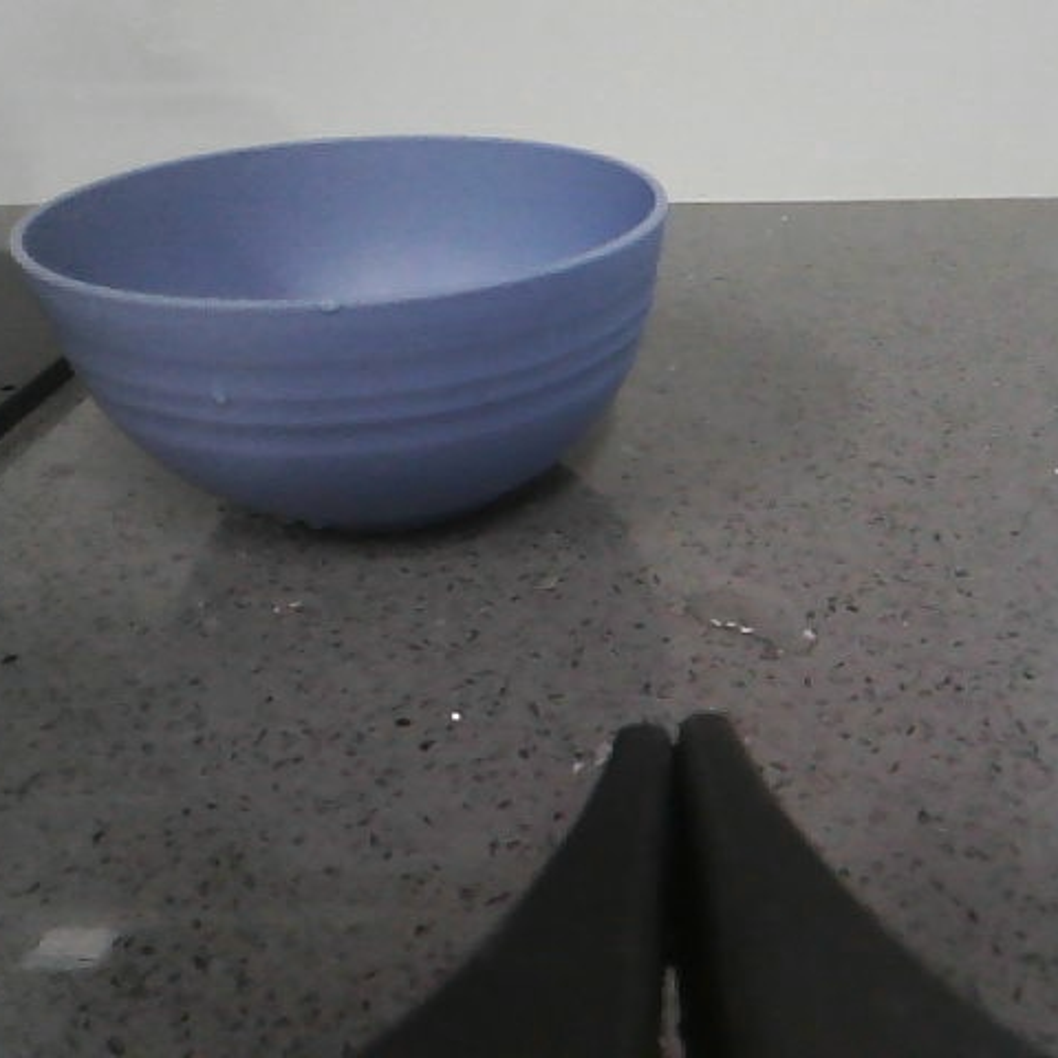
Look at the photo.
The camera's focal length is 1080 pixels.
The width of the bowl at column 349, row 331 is 11.9 cm.
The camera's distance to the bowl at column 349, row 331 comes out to 20.5 cm.
